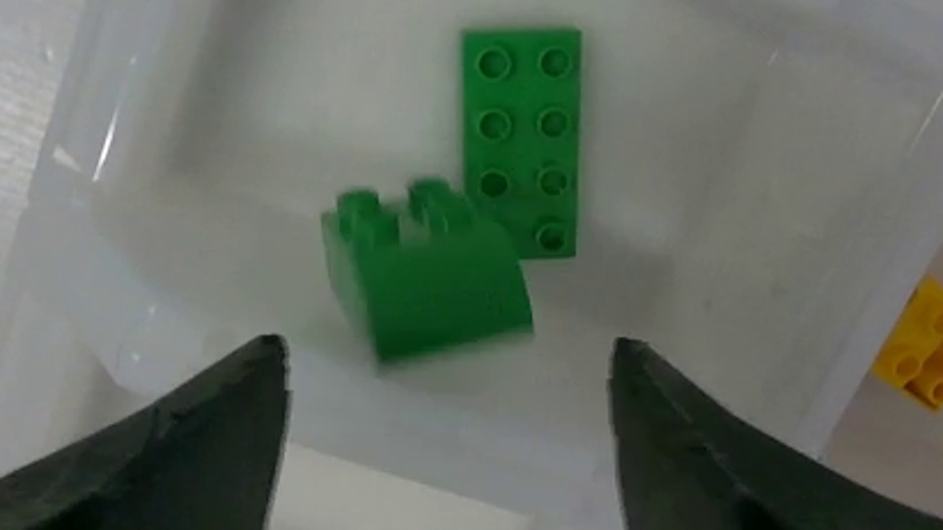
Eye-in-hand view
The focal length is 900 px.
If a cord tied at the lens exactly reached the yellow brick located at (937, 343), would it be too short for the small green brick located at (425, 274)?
No

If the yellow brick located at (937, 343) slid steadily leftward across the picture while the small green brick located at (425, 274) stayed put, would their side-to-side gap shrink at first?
Yes

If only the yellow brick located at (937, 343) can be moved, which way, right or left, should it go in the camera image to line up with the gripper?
Left

